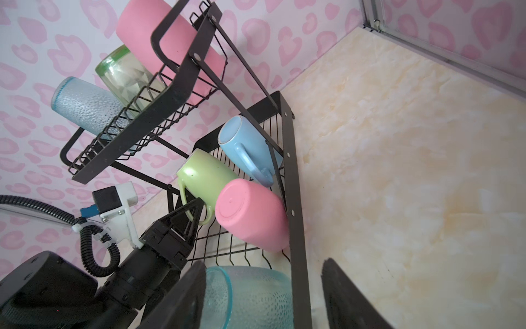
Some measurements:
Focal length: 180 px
I want to point straight at the teal tumbler at column 249, row 292. In my camera view, up or down? down
how far do I still have to push forward to be even with the pink tumbler at column 251, row 214
No need to be exact. about 104 millimeters
Do we move right or left to line up with the pale green mug at column 203, row 175? left
The pink tumbler at column 251, row 214, relative to the gripper: left side or right side? left
What is the lateral distance, with direction, from the gripper tips to the teal tumbler at column 249, row 292? No need to be exact. left 12 millimeters
